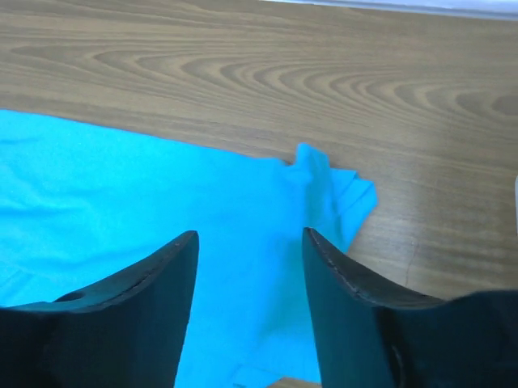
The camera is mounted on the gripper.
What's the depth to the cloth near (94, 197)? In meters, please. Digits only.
0.280
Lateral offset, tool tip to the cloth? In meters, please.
0.141 to the left
